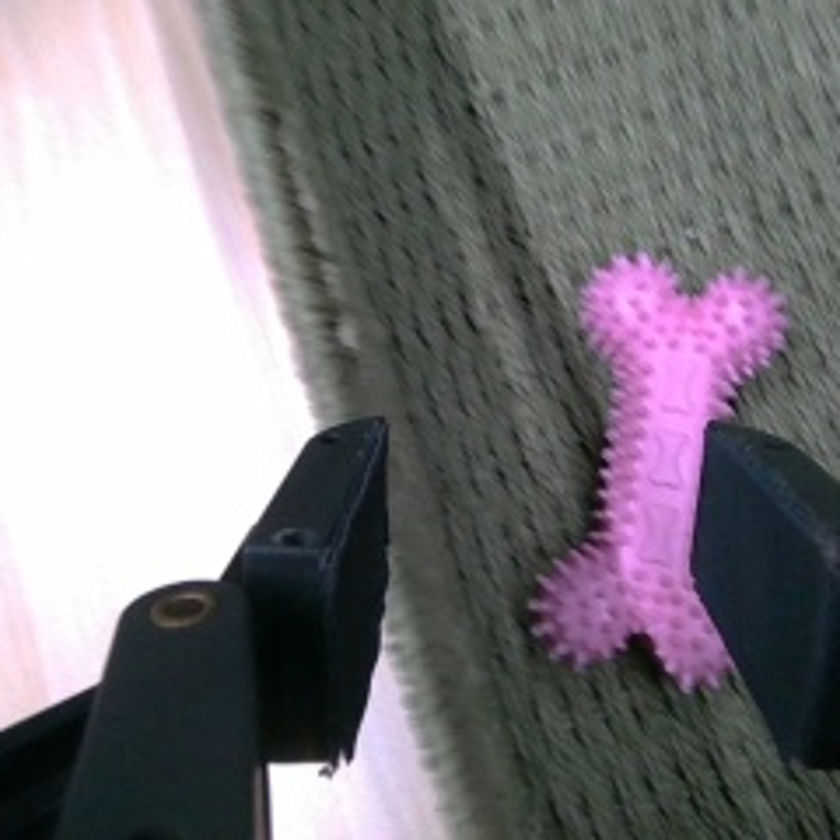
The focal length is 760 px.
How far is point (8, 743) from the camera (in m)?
0.062
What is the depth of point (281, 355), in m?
0.256
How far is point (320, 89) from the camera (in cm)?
27.0
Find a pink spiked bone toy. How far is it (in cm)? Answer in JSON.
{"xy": [684, 344], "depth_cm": 21.1}
